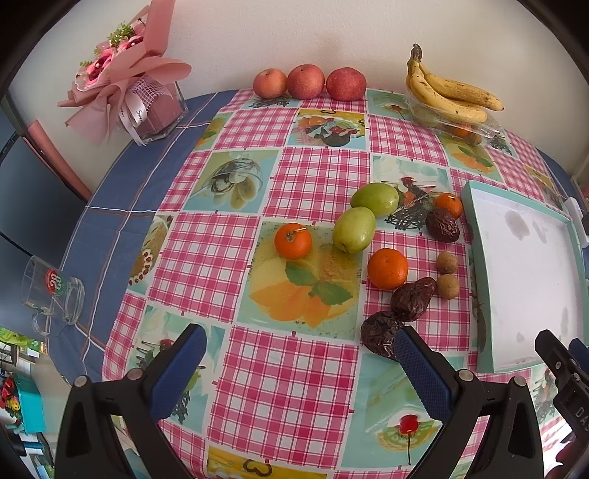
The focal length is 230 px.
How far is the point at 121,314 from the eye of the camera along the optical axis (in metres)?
0.217

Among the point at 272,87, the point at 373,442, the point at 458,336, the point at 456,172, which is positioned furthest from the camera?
the point at 272,87

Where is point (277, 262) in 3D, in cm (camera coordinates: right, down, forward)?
(-2.1, 0.3, 22.6)

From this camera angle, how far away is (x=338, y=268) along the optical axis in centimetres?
21.8

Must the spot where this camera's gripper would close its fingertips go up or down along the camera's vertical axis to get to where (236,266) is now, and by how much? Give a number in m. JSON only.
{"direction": "up", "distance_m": 0.028}

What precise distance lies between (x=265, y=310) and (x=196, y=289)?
3.20 inches

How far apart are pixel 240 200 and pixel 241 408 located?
23.0 cm

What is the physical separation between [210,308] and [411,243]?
21.9cm

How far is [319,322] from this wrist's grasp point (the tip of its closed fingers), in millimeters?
74

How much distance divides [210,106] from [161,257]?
0.375 meters

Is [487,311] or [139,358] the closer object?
[487,311]

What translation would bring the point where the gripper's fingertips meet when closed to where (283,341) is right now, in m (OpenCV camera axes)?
(-0.013, 0.038, 0.064)

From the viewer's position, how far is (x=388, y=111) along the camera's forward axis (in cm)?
32.7

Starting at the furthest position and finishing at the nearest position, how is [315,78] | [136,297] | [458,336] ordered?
1. [315,78]
2. [136,297]
3. [458,336]

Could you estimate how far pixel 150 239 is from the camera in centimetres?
25.8

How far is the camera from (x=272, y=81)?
13.10 inches

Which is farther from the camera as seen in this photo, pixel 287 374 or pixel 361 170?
pixel 361 170

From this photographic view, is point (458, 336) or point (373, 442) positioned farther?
point (458, 336)

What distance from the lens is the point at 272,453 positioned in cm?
14.7

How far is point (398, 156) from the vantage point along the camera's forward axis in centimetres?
26.7

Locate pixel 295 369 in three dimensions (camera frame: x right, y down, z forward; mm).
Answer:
(-3, 96, 182)

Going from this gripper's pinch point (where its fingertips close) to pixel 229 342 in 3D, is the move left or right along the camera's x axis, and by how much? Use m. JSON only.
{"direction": "left", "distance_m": 0.066}

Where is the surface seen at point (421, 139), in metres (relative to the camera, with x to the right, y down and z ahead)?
(0.193, -0.188, 0.280)

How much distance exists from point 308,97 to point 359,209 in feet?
0.981

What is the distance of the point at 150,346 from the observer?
197mm

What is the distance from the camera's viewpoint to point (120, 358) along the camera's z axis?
18.9cm

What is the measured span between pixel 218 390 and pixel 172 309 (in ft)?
0.326
